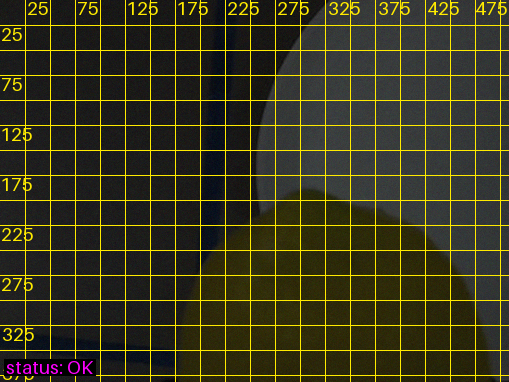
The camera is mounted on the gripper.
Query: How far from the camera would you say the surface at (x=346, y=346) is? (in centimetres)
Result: 12.5 centimetres
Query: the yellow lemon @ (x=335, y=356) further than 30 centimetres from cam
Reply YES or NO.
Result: NO
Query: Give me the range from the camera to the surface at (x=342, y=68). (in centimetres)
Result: 28.6 centimetres
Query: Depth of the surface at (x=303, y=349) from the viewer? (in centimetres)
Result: 12.6 centimetres
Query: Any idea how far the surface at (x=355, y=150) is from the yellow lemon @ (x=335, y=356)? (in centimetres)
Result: 18.2 centimetres
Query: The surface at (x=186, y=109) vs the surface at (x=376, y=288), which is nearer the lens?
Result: the surface at (x=376, y=288)
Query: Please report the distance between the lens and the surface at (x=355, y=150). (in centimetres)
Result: 29.7 centimetres
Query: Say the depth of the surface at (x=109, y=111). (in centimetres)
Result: 30.2 centimetres
